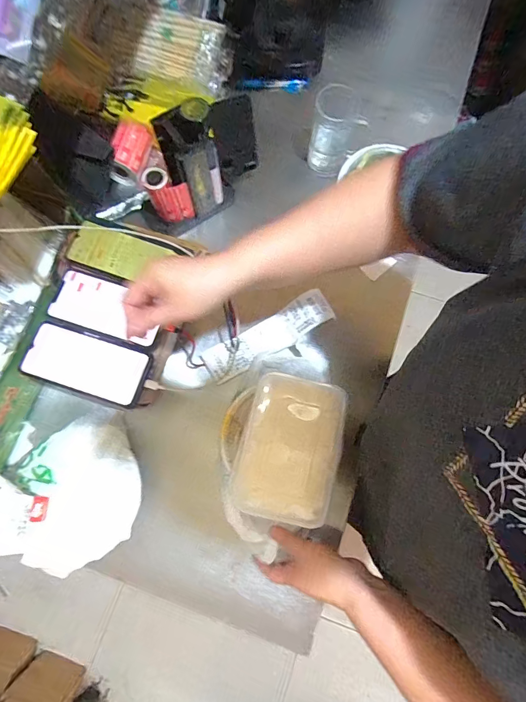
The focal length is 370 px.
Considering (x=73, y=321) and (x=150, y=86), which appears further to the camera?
(x=150, y=86)

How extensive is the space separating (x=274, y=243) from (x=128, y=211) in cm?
39.9

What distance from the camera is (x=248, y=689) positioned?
1139mm

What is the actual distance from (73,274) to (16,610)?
1.26 metres

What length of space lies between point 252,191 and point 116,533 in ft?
1.88

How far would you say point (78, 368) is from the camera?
47.8cm

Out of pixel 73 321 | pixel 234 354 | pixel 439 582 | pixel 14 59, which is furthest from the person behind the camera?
pixel 234 354

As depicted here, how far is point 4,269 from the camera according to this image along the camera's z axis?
0.52 m

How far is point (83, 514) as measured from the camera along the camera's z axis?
45.9cm

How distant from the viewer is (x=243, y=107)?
55.6 cm

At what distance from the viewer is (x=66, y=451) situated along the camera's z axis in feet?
1.58

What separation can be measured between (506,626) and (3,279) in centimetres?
65.2

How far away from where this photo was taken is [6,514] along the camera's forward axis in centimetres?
40.8

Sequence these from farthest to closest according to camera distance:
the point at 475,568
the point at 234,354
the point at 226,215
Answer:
the point at 226,215
the point at 234,354
the point at 475,568

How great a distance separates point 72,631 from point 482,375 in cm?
151.1

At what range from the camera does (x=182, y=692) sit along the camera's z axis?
1.12 meters

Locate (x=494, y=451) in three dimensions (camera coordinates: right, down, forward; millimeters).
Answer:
(154, 66, 245)

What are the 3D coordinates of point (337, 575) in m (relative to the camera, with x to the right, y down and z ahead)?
(0.083, 0.249, 0.411)

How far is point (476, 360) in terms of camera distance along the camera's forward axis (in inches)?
10.17

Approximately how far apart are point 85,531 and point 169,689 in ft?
3.42

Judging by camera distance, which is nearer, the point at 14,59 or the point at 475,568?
the point at 475,568

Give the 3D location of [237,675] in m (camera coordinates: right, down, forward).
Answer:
(-0.079, 1.018, 1.158)

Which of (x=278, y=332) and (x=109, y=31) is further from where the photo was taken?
(x=109, y=31)
